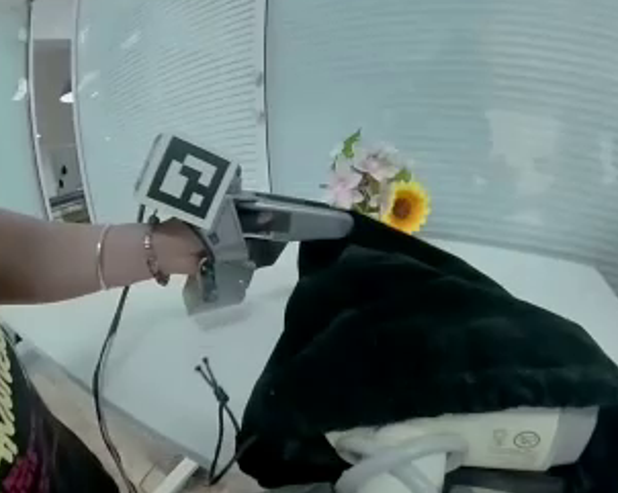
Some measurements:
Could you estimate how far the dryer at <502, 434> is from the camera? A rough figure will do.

0.08 metres.

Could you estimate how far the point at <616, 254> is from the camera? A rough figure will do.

0.45 metres.

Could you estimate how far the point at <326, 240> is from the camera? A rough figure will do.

0.34 metres.

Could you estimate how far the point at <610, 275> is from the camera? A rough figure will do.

0.46 metres.

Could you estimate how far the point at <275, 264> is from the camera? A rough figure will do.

0.54 metres.

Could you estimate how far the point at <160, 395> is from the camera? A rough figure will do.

0.25 metres.

